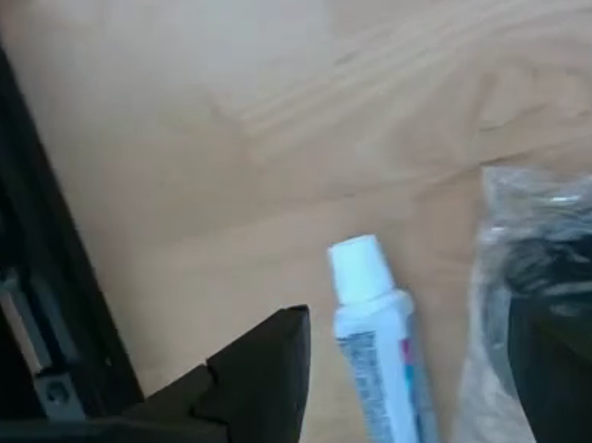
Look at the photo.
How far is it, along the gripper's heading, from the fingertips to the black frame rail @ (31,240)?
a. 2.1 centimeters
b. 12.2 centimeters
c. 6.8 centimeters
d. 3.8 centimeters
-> c
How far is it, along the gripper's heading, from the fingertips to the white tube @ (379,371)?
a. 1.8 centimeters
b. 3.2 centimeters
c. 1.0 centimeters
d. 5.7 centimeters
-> b
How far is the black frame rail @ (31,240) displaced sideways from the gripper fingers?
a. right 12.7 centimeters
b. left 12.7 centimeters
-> b
